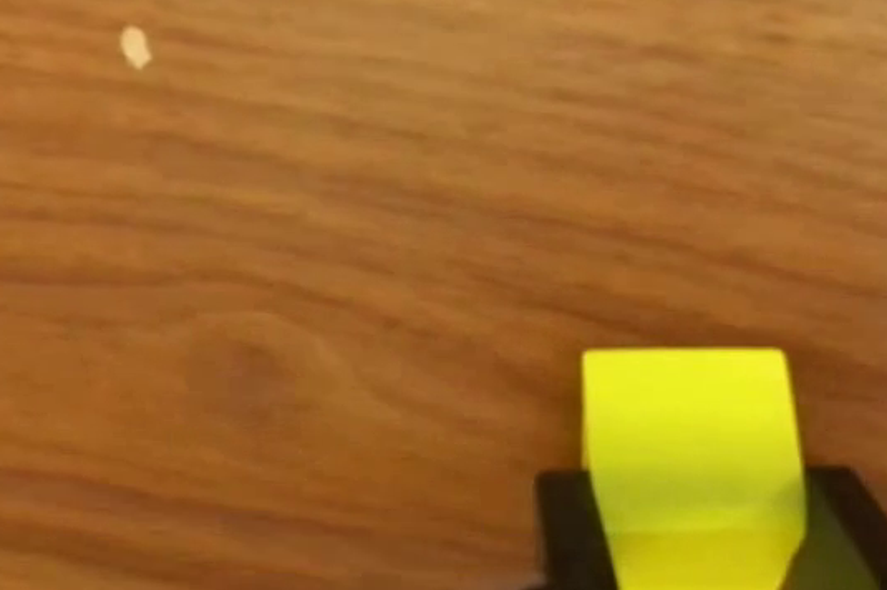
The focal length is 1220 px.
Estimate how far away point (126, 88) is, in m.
0.17
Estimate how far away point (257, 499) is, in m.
0.18
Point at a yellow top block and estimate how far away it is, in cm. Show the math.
Pixel: (687, 406)
Edge pixels: (592, 478), (803, 478)
Span in pixels = 803 − 592 = 211 px
True span ≈ 2.8 cm
Depth = focal length × true span ÷ span in pixels = 1220 × 2.8 ÷ 211 = 16.2 cm
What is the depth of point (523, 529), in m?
0.18
